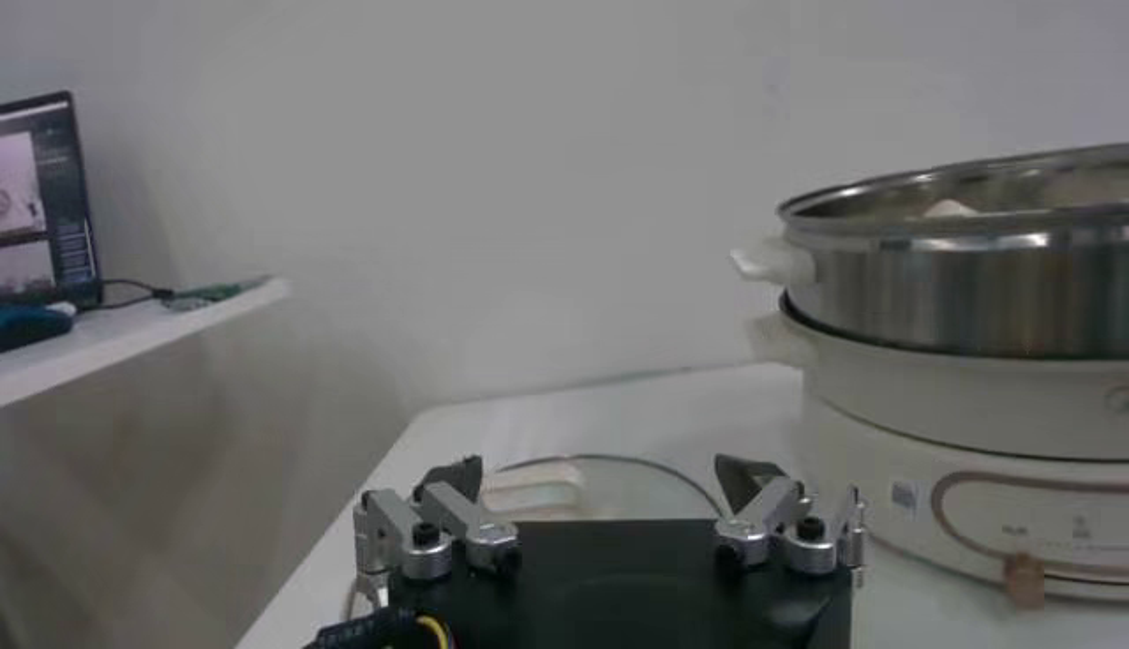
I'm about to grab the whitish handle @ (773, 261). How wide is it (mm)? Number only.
55
